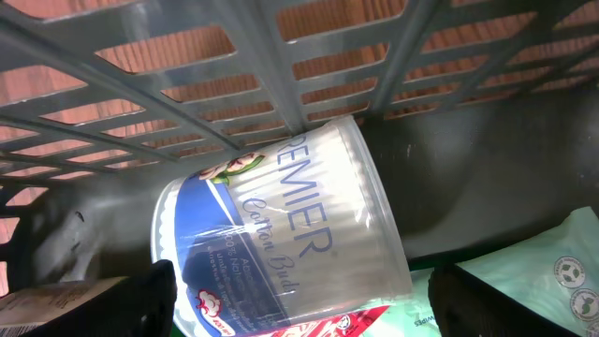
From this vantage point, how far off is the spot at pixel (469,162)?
17 centimeters
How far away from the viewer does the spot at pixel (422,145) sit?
17 centimeters
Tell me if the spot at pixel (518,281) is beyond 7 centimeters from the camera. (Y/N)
Y
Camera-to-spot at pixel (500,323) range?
6 centimeters
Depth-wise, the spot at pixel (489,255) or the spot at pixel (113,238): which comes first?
the spot at pixel (489,255)
